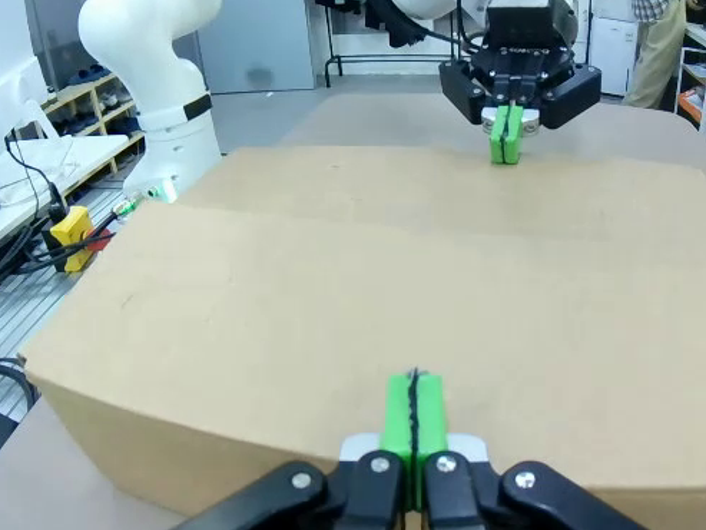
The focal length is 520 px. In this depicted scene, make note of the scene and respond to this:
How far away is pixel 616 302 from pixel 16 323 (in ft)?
2.480

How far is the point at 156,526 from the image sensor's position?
243 mm

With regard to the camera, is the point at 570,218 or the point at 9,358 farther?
the point at 9,358

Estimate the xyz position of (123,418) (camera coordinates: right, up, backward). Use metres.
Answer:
(-0.093, -0.062, -0.187)

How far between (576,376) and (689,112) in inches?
120.26

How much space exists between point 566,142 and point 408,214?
1.340 ft

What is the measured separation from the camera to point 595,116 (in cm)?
66.5

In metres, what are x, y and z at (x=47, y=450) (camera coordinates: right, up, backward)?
(-0.208, -0.124, -0.288)

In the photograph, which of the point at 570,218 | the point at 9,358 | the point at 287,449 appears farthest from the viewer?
the point at 9,358

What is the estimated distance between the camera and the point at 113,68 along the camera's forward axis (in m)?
0.598

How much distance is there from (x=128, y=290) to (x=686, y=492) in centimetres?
24.9

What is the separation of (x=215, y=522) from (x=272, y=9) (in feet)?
12.937

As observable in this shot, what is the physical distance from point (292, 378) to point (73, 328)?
0.116 metres

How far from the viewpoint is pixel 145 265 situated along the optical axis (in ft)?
0.814

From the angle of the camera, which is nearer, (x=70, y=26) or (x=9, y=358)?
(x=9, y=358)

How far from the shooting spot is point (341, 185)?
1.050ft

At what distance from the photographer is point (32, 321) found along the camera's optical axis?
64.0 centimetres

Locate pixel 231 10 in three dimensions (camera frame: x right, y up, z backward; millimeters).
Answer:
(-955, 1934, -3521)

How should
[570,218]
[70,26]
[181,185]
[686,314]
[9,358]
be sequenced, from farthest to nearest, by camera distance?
[70,26]
[181,185]
[9,358]
[570,218]
[686,314]

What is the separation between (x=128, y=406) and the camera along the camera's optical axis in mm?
181

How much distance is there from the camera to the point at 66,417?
0.703 ft

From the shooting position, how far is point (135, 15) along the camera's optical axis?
549 millimetres

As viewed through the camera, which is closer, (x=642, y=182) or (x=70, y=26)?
(x=642, y=182)
